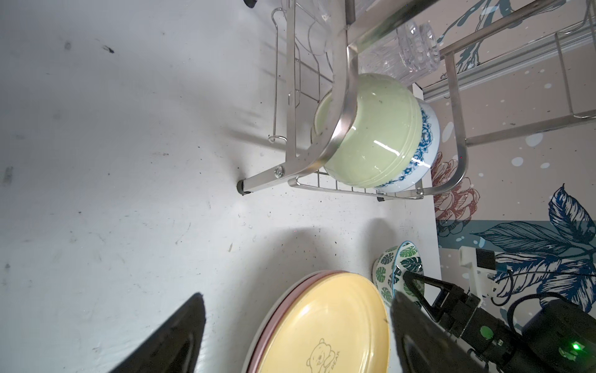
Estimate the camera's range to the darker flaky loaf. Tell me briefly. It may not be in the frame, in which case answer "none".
none
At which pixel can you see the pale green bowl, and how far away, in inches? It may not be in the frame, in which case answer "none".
371,135, 6.7 in
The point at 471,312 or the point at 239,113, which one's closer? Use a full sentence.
Between the point at 239,113 and the point at 471,312, the one that comes first in depth is the point at 239,113.
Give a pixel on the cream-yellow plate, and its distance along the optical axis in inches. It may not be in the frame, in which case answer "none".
325,325, 9.8 in
